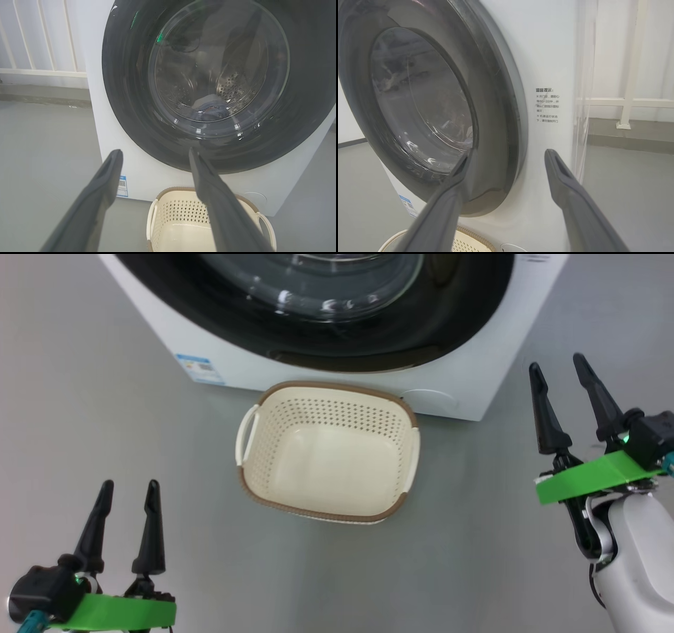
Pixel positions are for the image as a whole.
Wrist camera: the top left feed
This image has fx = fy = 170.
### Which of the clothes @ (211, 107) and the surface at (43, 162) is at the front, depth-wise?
the clothes @ (211, 107)

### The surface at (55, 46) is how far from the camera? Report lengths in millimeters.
1134 mm

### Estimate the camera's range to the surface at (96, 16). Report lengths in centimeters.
34.4 cm

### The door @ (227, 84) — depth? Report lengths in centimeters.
39.9 cm

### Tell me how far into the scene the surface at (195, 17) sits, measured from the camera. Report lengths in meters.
0.340 m

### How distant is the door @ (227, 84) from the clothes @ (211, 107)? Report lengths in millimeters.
67 mm

